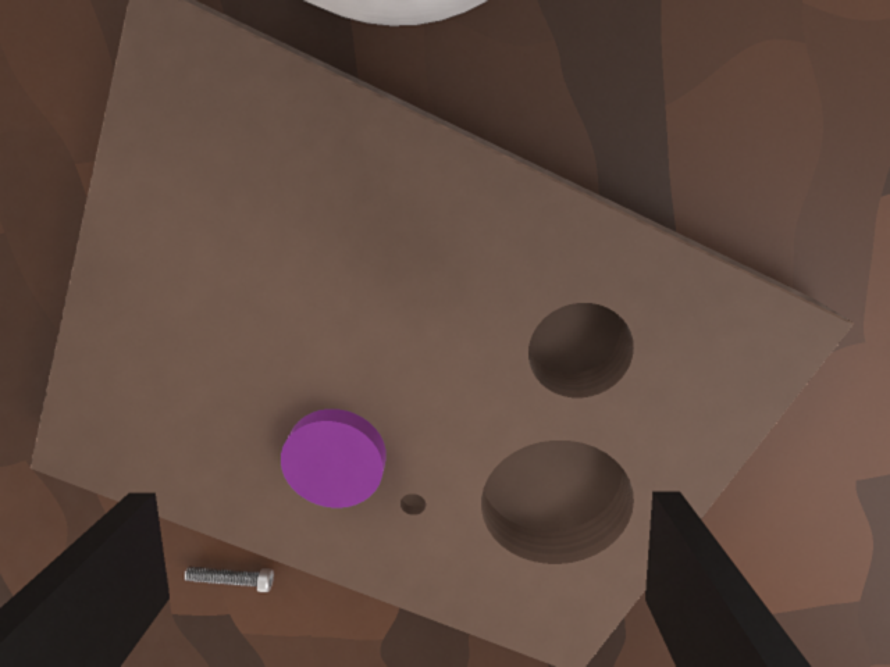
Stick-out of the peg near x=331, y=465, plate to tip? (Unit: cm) 0.7
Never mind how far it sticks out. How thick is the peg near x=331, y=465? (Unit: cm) 2.9
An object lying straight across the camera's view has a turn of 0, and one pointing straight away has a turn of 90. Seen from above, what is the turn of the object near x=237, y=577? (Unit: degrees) 3
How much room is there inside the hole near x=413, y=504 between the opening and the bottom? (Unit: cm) 0.4
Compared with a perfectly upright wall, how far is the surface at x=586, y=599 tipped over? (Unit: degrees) 90
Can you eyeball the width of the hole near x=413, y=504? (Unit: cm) 0.8
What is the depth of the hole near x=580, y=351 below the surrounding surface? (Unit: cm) 1.5
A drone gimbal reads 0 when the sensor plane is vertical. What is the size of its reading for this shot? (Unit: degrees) 68
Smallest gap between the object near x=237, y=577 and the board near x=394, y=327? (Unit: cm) 2.1
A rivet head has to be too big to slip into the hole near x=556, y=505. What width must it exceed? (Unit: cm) 4.4
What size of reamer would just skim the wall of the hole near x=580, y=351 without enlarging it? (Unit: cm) 2.7
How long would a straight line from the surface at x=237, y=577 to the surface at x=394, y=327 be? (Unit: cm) 11.9
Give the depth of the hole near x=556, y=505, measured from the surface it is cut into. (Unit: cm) 1.5
